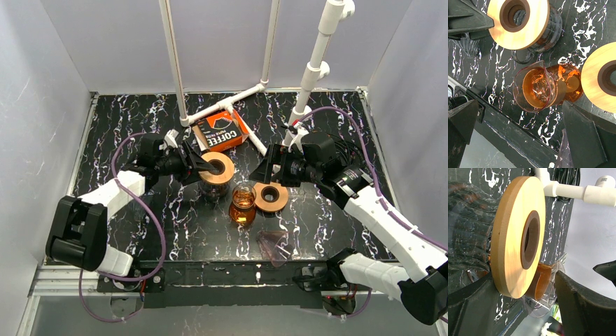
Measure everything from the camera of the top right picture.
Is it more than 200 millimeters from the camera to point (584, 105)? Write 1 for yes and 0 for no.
1
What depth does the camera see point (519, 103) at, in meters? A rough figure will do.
0.26 meters.
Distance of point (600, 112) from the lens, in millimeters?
299 millimeters.
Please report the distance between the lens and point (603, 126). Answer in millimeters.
82 millimeters.
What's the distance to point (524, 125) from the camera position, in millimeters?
416 millimeters.
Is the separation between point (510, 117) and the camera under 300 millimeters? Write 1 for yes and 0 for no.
0
